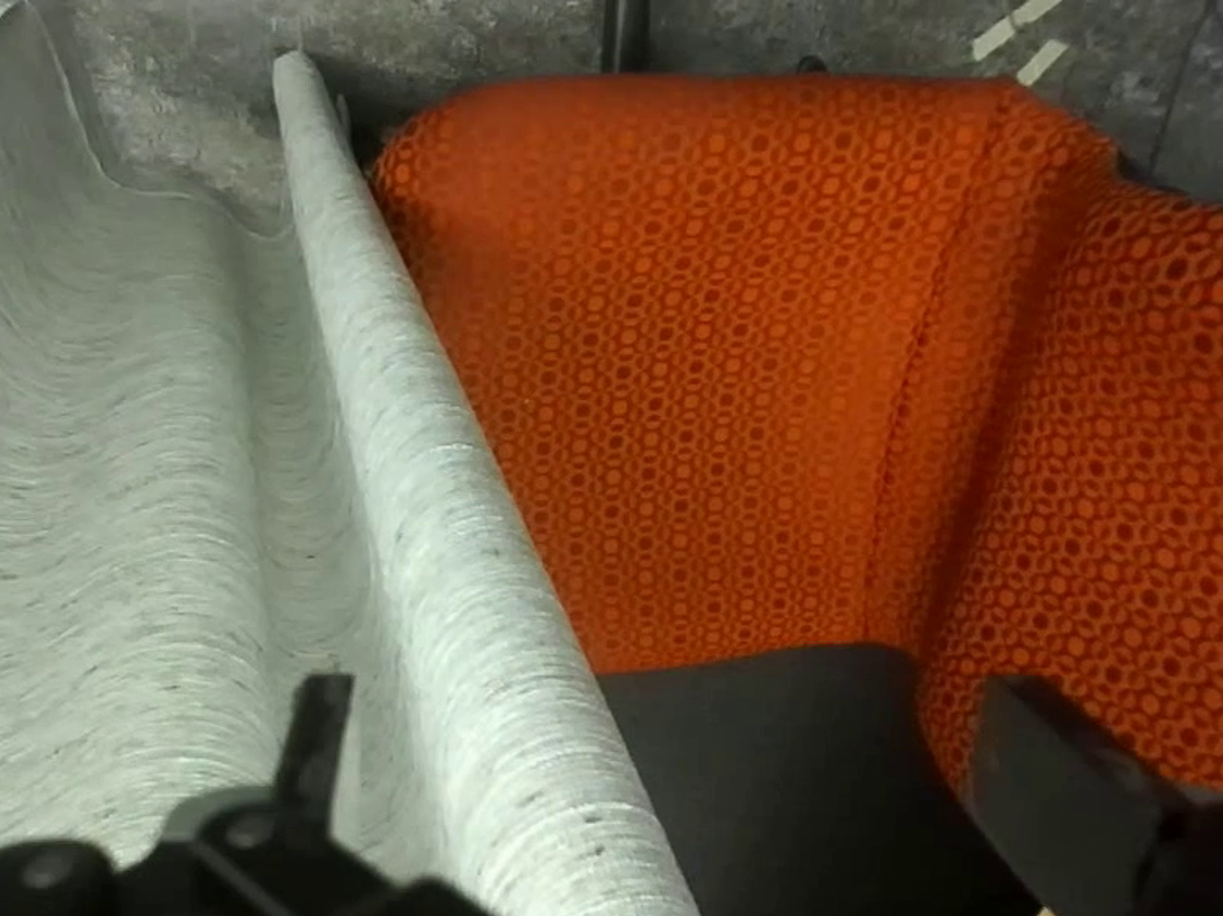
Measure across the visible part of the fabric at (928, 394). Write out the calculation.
True size ≈ 40.7 cm
Edges: (879, 641), (991, 83)
Apparent size = √((991 - 879)² + (641 - 83)²) = 569 px
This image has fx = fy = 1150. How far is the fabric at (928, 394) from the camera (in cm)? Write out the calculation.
Distance = focal length · true size / apparent size = 1150 · 40.7 / 569 = 82.3 cm
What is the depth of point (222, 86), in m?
1.040
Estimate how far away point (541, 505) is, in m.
0.835
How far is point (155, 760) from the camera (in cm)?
38.6
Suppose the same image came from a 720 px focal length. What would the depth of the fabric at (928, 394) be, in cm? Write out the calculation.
Distance = focal length · true size / apparent size = 720 · 40.7 / 569 = 51.5 cm
